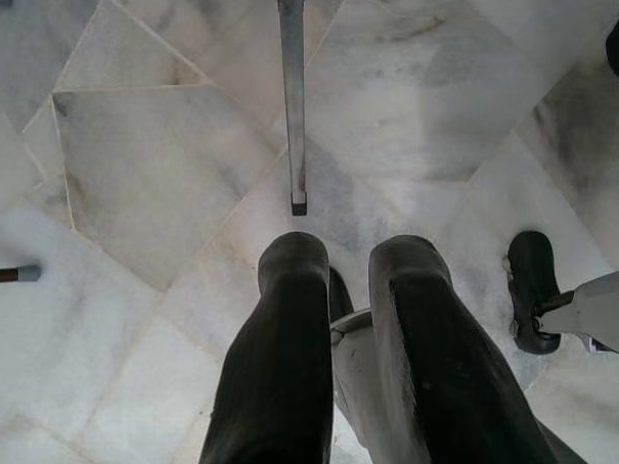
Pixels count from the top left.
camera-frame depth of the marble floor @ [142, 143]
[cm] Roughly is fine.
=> ~62 centimeters.
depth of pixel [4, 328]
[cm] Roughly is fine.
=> ~63 centimeters.
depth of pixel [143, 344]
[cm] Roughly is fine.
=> ~63 centimeters.
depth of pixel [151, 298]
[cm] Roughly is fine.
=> ~63 centimeters.
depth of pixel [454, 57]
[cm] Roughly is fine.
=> ~62 centimeters.
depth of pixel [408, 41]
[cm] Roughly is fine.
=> ~61 centimeters.
